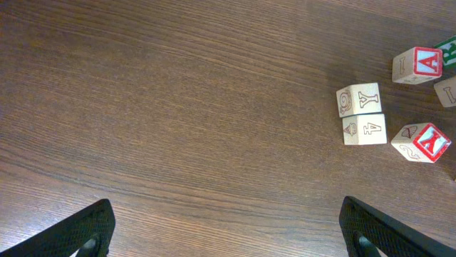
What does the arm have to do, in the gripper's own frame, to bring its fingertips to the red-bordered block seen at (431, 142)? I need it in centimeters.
20.7 cm to the right, 4.3 cm down and 13.3 cm forward.
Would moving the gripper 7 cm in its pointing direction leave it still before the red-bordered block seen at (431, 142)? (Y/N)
Y.
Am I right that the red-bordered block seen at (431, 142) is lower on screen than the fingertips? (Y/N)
N.
